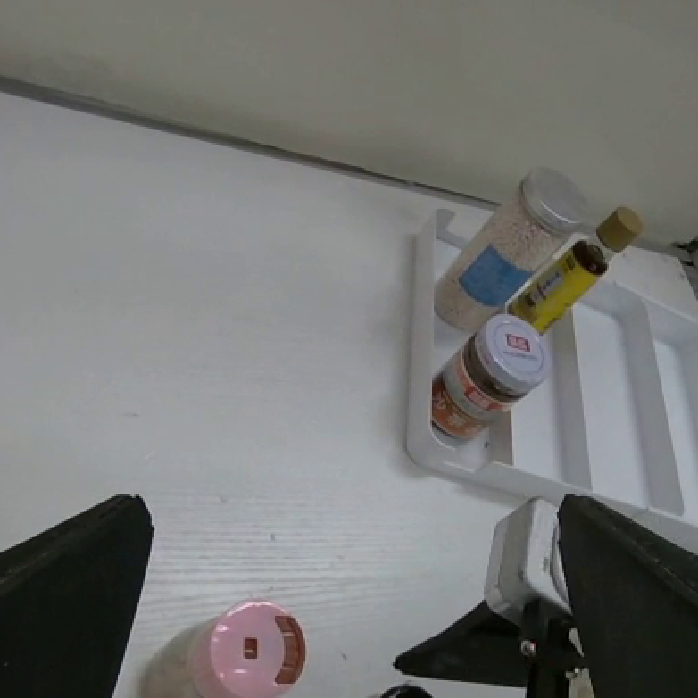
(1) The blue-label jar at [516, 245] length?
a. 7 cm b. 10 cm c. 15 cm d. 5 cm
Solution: c.
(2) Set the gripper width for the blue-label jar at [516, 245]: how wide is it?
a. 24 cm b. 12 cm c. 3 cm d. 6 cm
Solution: d.
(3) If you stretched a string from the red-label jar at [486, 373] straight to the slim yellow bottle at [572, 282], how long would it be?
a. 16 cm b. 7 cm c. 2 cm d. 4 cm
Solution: a.
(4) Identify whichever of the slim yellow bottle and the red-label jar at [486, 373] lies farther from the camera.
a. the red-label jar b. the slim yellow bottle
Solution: b.
